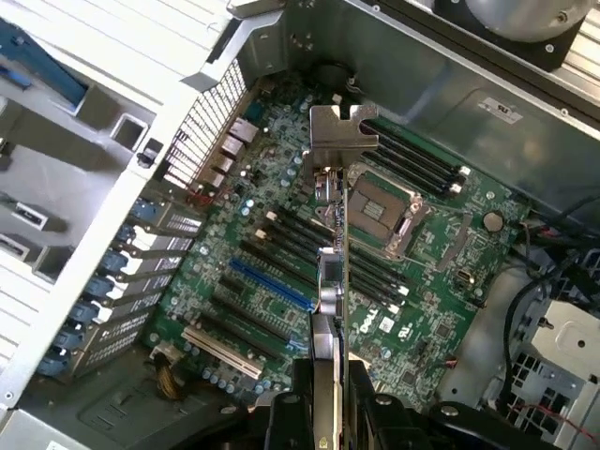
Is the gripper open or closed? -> Closed on a card
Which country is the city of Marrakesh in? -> Morocco
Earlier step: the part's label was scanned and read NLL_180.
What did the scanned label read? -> NLL_180
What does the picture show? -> A gripper holds an expansion card edge-on above a green motherboard inside an open computer case.
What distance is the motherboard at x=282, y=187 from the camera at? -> Roughly 38.0cm
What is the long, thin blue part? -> An expansion slot
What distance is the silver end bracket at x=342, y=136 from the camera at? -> Roughly 12.8cm
